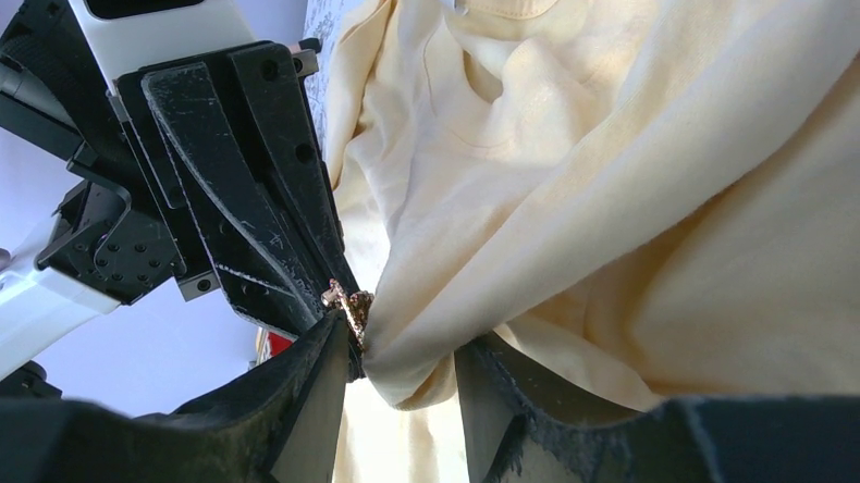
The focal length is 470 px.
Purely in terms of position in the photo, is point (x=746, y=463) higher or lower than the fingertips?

Point (x=746, y=463) is lower in the photo.

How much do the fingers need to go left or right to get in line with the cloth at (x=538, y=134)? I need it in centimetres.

5.5 centimetres to the right or so.

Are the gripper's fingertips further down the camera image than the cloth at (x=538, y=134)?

Yes.

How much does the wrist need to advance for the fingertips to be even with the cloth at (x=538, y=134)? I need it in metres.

About 0.079 metres.

